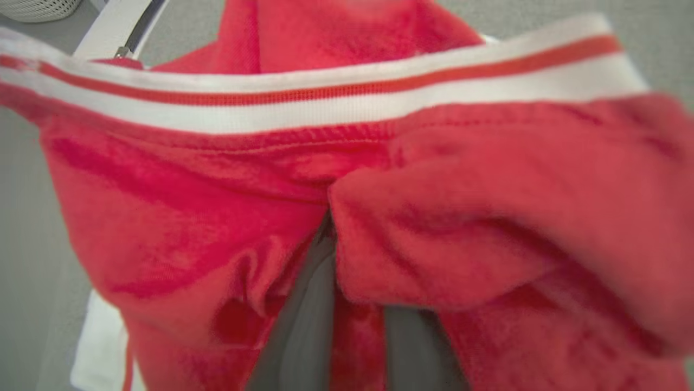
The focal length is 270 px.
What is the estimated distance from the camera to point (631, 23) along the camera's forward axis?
120 millimetres

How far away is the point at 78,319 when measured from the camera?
126 mm

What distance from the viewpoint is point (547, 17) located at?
12.7 centimetres

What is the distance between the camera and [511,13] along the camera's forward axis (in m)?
0.130
